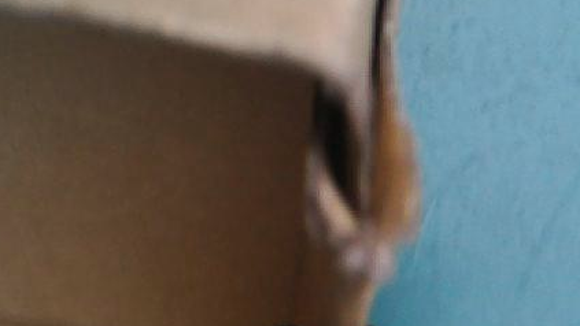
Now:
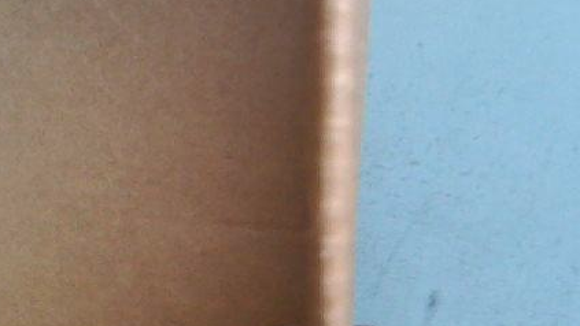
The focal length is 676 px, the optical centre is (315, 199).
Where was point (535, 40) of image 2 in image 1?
out of view
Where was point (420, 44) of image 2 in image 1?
out of view
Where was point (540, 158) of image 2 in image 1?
out of view
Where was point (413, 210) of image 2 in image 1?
out of view
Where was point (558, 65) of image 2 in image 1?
out of view
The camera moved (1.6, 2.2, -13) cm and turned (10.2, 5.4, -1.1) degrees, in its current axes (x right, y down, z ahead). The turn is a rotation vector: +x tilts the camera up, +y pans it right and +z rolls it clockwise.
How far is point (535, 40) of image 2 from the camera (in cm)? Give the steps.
In image 1: out of view, so can't triangulate
Depth ≈ 39.3 cm
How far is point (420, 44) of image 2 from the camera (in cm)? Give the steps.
In image 1: out of view, so can't triangulate
Depth ≈ 38.7 cm
